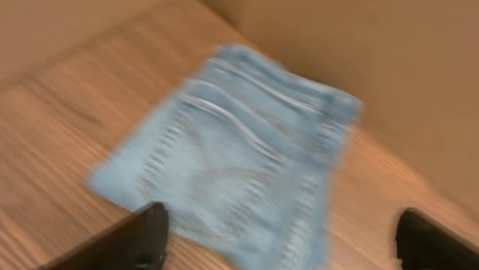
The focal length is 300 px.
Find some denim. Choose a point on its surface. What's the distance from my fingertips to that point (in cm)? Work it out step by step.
Where the fingertips would meet: pixel (282, 219), depth ≈ 9.5 cm
Denim: pixel (229, 155), depth ≈ 34.1 cm
Forward = object depth - fingertip depth = 34.1 - 9.5 = 24.6 cm
Right of the fingertips ≈ -6.2 cm
Down from the fingertips ≈ 1.5 cm
Straight-line distance = sqrt(forward^2 + right^2 + down^2) = sqrt(24.6^2 + (-6.2)^2 + 1.5^2) = 25.4 cm
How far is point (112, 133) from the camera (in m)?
0.360
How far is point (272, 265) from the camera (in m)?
0.305
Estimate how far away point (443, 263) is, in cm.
6.9
